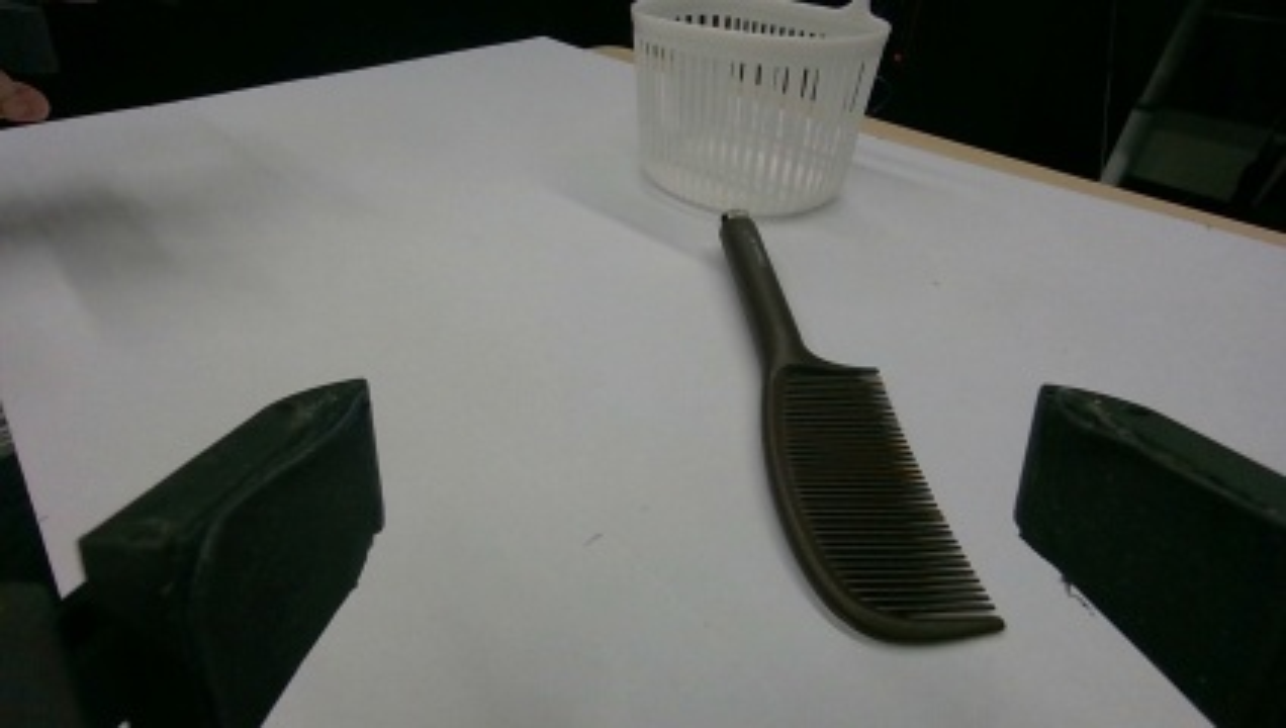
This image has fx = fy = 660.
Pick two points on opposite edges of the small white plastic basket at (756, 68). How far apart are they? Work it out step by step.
Actual span ≈ 12.2 cm
Edges: (638, 107), (865, 107)
Apparent span = 865 − 638 = 227 px
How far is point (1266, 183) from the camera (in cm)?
95.4
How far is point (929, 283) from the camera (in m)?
0.318
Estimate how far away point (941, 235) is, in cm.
35.7
